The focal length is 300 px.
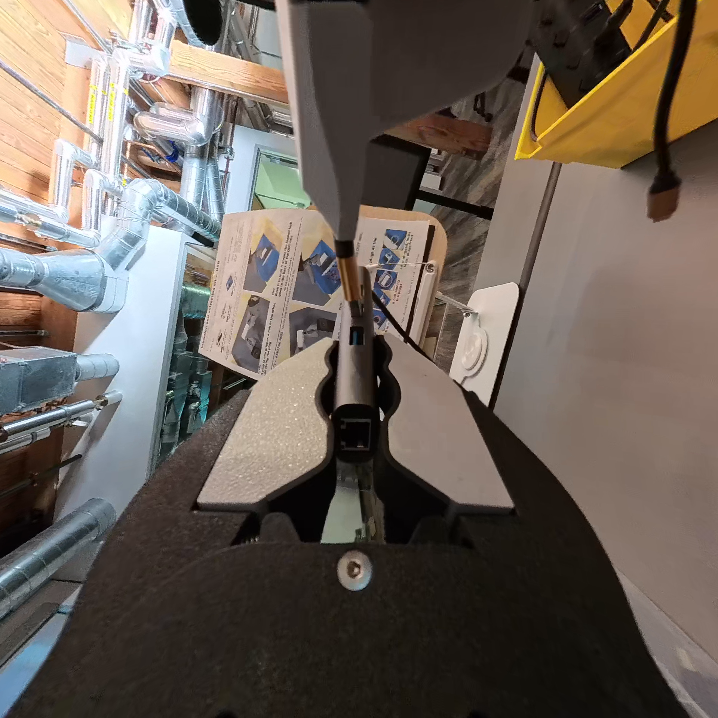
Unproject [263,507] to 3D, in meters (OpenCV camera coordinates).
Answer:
(-0.020, 0.031, 0.062)

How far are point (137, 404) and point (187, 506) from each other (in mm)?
3286

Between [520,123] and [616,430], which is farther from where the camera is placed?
[520,123]

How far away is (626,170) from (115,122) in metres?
3.196

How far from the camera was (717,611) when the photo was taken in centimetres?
17.0

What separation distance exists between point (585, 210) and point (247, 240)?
49.6 centimetres

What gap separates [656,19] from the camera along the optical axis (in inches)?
7.28

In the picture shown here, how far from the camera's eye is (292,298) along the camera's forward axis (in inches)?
18.75

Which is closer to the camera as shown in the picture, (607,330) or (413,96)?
(413,96)

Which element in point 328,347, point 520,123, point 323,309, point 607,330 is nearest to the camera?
point 328,347

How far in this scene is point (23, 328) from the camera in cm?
244.5

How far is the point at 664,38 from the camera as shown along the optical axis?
168 millimetres

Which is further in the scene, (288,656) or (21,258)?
(21,258)

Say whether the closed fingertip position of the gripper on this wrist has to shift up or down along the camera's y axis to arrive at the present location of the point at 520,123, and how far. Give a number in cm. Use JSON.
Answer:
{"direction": "up", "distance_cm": 41.6}

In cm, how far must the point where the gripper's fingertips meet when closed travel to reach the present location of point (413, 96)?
9.0

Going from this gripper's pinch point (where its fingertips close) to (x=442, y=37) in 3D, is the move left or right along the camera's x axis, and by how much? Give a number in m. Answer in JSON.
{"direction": "right", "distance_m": 0.020}

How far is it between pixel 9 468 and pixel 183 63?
3607 millimetres

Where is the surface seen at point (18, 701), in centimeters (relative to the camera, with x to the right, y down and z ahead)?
(-4.5, 4.5, 4.0)

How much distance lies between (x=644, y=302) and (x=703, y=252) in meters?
0.046

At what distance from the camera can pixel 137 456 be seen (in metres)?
2.738

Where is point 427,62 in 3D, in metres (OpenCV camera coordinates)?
(0.016, -0.070, 0.072)

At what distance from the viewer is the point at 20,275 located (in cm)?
177.7

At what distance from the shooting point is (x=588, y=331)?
11.76 inches

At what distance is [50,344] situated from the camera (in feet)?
8.563

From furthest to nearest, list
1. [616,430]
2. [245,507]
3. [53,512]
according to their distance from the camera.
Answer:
[53,512] > [616,430] > [245,507]

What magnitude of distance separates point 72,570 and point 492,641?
4135 mm

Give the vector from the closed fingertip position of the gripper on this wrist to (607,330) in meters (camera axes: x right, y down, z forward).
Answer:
(0.230, -0.018, 0.134)
